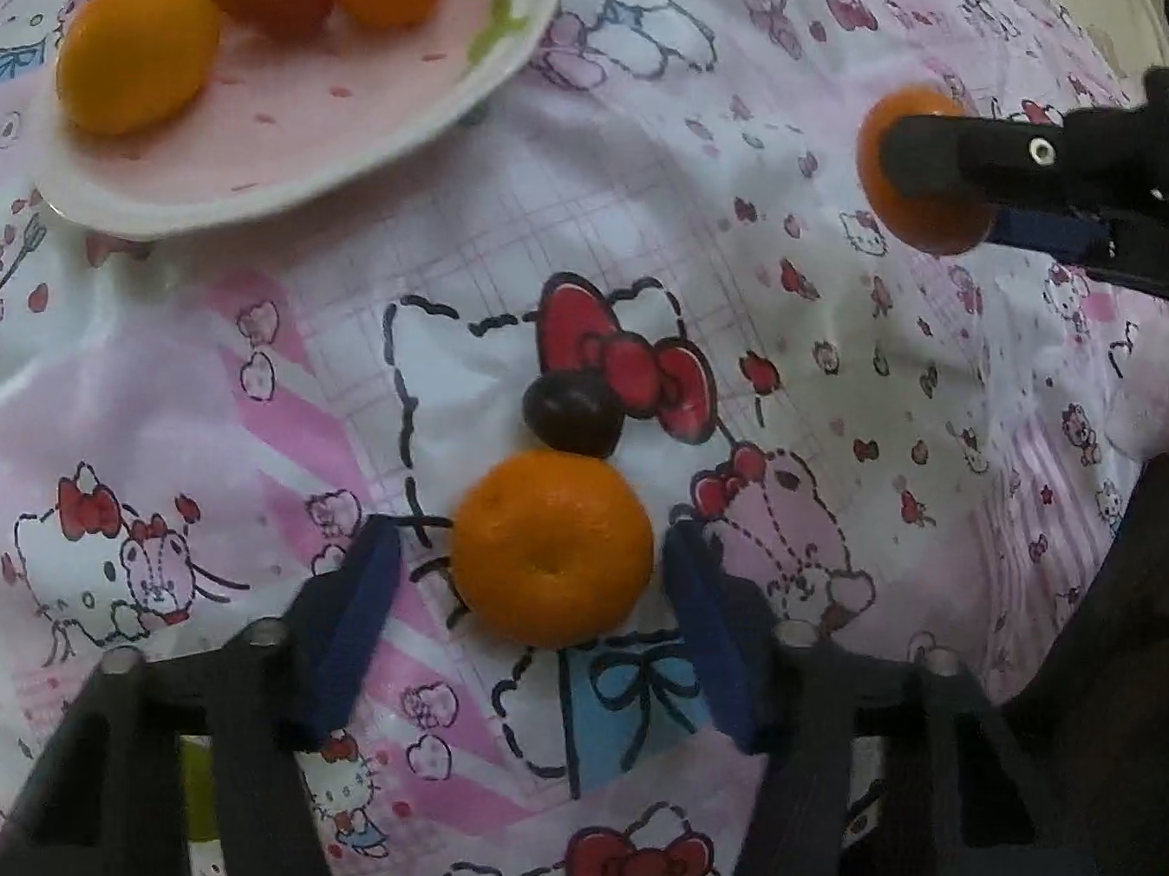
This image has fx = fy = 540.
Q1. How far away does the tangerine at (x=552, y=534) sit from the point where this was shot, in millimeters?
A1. About 103 millimeters from the camera.

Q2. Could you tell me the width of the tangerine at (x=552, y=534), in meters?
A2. That'd be about 0.043 meters.

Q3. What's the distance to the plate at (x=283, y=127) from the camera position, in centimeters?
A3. Somewhere near 14.4 centimeters.

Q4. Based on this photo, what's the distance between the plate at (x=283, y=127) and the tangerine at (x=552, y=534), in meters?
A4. The distance is about 0.147 meters.

